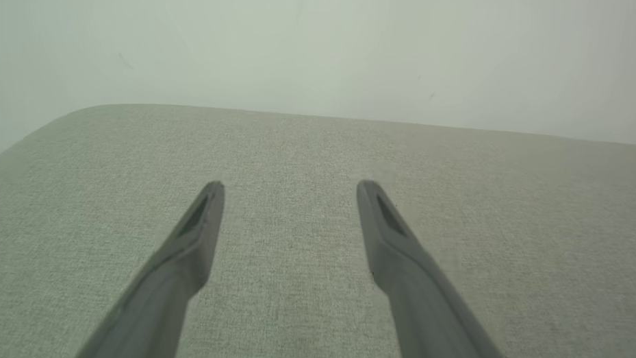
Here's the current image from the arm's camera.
[request] From the camera's point of view, is the surface at (578, 265) or the surface at (144, 304) farther away?
[reply] The surface at (578, 265), I'd say.
[request] Is it the case that the surface at (97, 171) is closer to the camera than the surface at (124, 145)?
[reply] Yes
[request] Is the surface at (600, 356) less than 11 cm from the camera?
[reply] No
[request] Compute the depth of the surface at (331, 180) in camera coordinates.
[reply] It's roughly 32.1 cm from the lens.
[request] Depth of the surface at (226, 346) from the viewer?
[reply] I'd estimate 18.4 cm.
